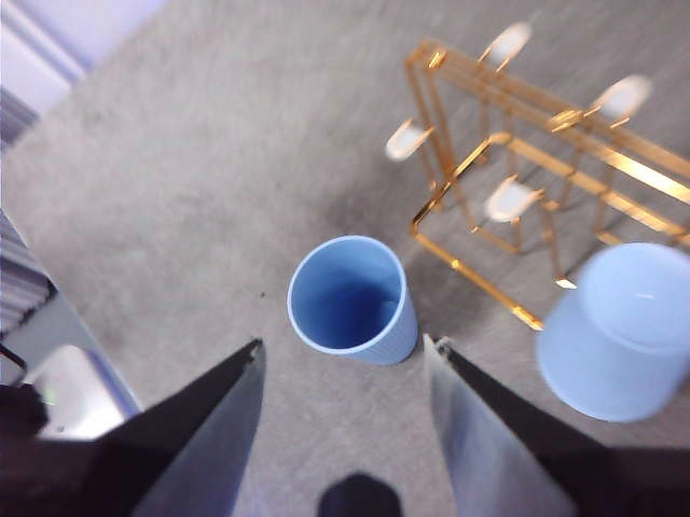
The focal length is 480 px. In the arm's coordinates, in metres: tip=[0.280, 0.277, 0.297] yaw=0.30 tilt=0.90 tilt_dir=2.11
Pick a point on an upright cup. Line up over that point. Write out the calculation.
Upright cup: at (353, 299)
Where the gripper would land: (457, 470)
Offset right in the image ≈ -0.072 m
Offset up in the image ≈ 0.129 m
Image right, in the arm's axes = (cos(yaw), sin(yaw)) = (cos(0.30), sin(0.30)) = (0.955, 0.296)
Image up, in the arm's axes = (-sin(yaw), cos(yaw)) = (-0.296, 0.955)
Move = offset right · image right + offset up · image up = -0.072 · (0.955, 0.296) + 0.129 · (-0.296, 0.955) = (-0.107, 0.102) m
Goal = tip + move = (0.280, 0.277) + (-0.107, 0.102) = (0.173, 0.379) m
Length of the move = √((-0.107)² + 0.102²) = 0.148 m
Already lined up (within 0.02 m)? 0.148 ≥ 0.02, so no
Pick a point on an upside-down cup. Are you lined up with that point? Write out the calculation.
Upside-down cup: at (615, 329)
Where the gripper would land: (457, 470)
Offset right in the image ≈ 0.090 m
Offset up in the image ≈ 0.047 m
Image right, in the arm's axes = (cos(yaw), sin(yaw)) = (cos(0.30), sin(0.30)) = (0.955, 0.296)
Image up, in the arm's axes = (-sin(yaw), cos(yaw)) = (-0.296, 0.955)
Move = offset right · image right + offset up · image up = 0.090 · (0.955, 0.296) + 0.047 · (-0.296, 0.955) = (0.072, 0.072) m
Goal = tip + move = (0.280, 0.277) + (0.072, 0.072) = (0.352, 0.349) m
Length of the move = √(0.072² + 0.072²) = 0.102 m
Lined up (within 0.02 m)? 0.102 ≥ 0.02, so no
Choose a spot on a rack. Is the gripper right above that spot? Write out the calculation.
Rack: at (511, 149)
Where the gripper would land: (457, 470)
Offset right in the image ≈ 0.074 m
Offset up in the image ≈ 0.267 m
Image right, in the arm's axes = (cos(yaw), sin(yaw)) = (cos(0.30), sin(0.30)) = (0.955, 0.296)
Image up, in the arm's axes = (-sin(yaw), cos(yaw)) = (-0.296, 0.955)
Move = offset right · image right + offset up · image up = 0.074 · (0.955, 0.296) + 0.267 · (-0.296, 0.955) = (-0.008, 0.277) m
Goal = tip + move = (0.280, 0.277) + (-0.008, 0.277) = (0.272, 0.554) m
Length of the move = √((-0.008)² + 0.277²) = 0.277 m
Lined up (within 0.02 m)? 0.277 ≥ 0.02, so no
